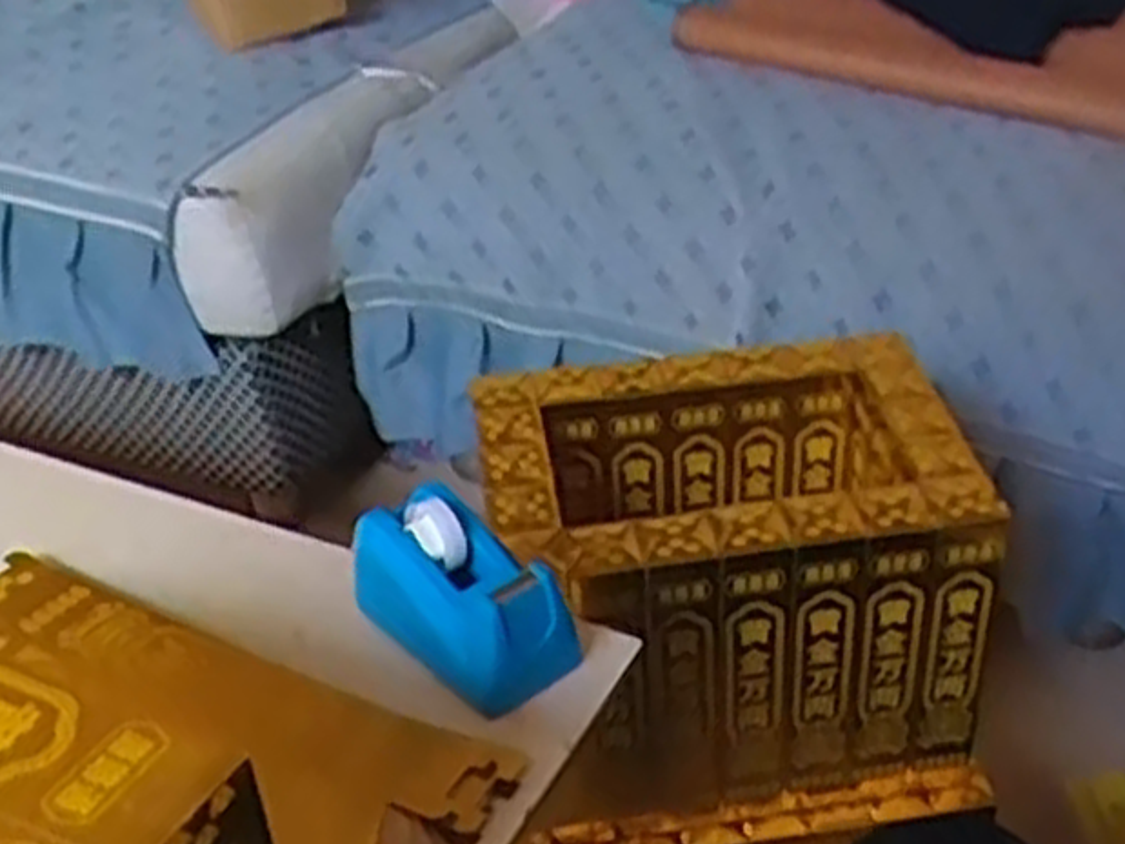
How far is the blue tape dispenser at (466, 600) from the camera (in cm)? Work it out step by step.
Edges: (364, 512), (560, 680)
Real size ≈ 11.7 cm
Size in the image = √((560 - 364)² + (680 - 512)²) = 258 px
Focal length ≈ 1340 px
Depth = focal length × real size / size in the image = 1340 × 11.7 / 258 = 60.8 cm
